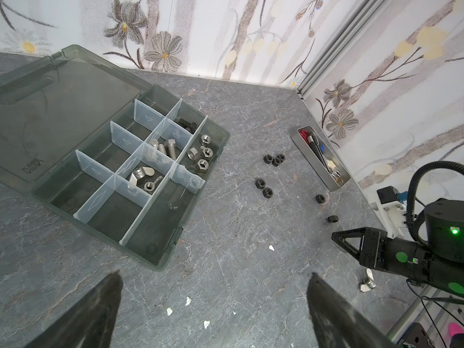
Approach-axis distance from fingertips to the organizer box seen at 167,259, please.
5.2 inches
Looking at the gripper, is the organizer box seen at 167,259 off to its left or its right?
Left
